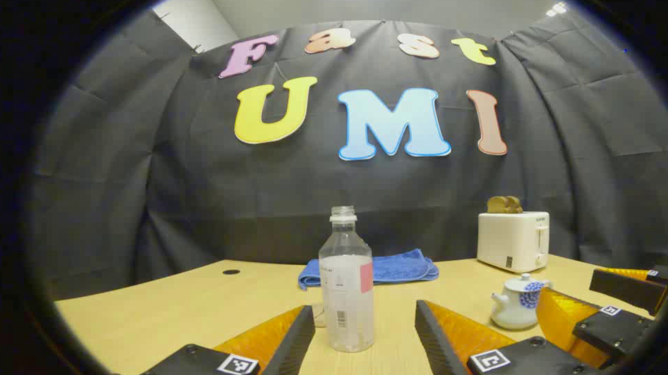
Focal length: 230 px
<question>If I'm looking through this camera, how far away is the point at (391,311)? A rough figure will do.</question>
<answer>13 in</answer>
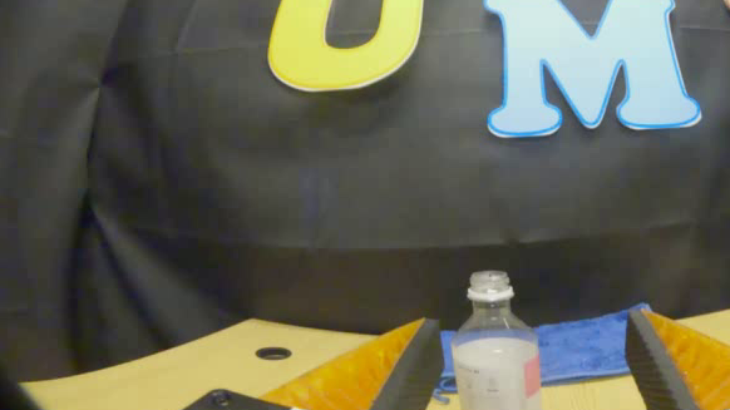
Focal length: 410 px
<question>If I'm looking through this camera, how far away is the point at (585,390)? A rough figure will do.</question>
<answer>15 in</answer>
